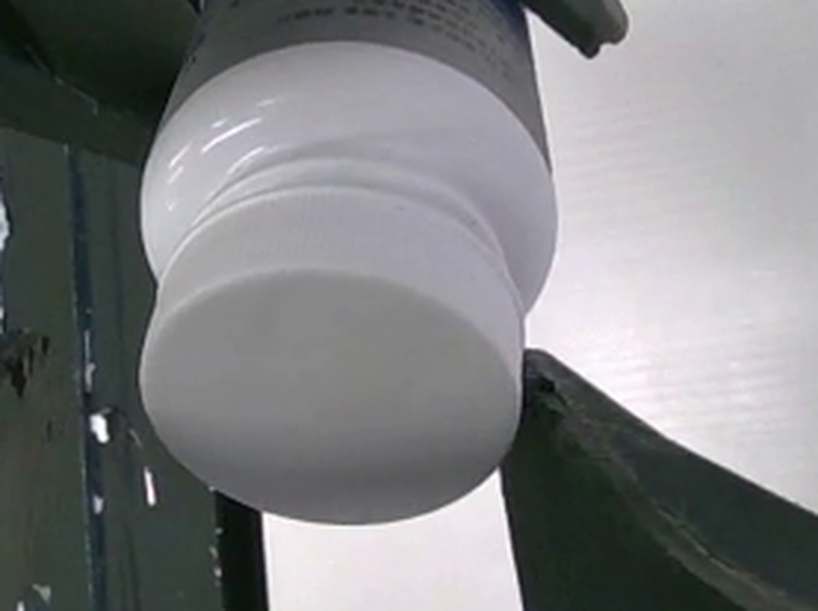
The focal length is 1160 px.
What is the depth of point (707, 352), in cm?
32.9
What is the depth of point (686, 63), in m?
0.341
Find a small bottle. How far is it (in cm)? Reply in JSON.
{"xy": [349, 193], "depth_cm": 11.5}
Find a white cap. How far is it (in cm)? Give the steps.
Location: (335, 332)
Edges: (146, 354), (521, 354)
Apparent size = 521 - 146 = 375 px
Real size ≈ 3.7 cm
Depth = focal length × real size / apparent size = 1160 × 3.7 / 375 = 11.4 cm
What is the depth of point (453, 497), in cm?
12.4
